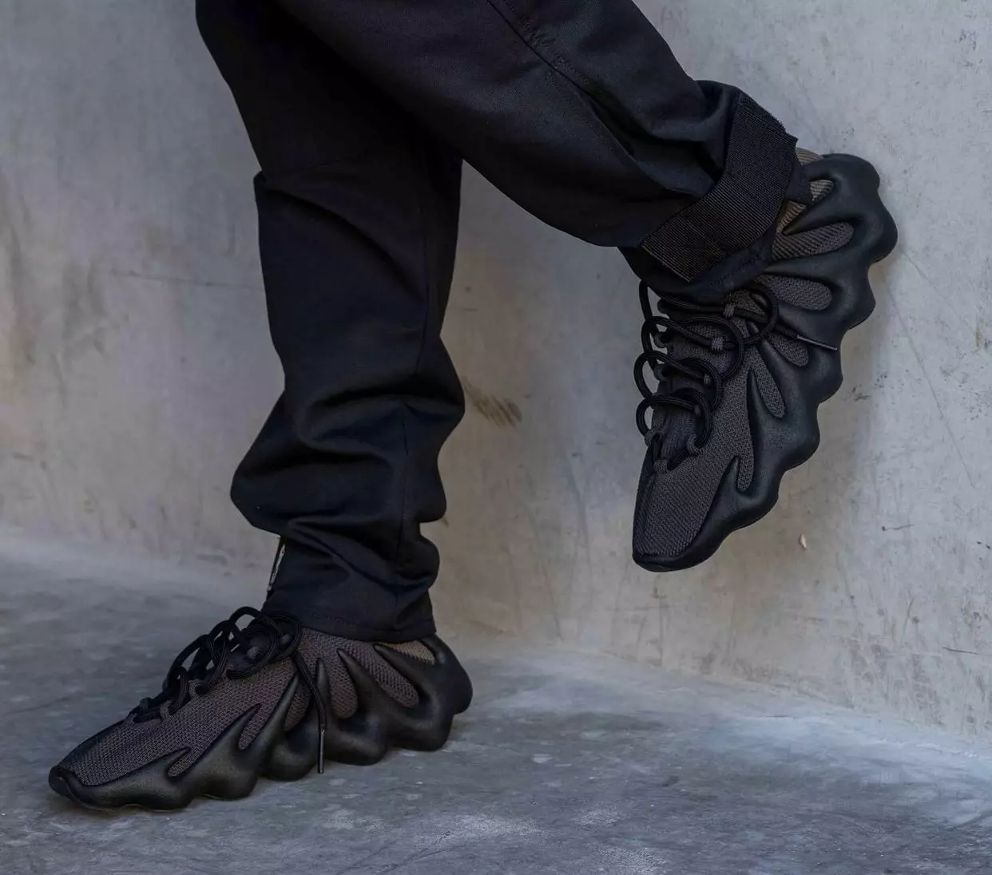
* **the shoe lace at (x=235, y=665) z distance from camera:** 1.35 meters
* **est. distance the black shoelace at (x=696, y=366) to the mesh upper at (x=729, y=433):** 0.05 meters
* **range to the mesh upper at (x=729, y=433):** 1.36 meters
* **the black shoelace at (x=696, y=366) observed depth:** 1.38 meters
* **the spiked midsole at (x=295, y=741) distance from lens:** 1.36 meters
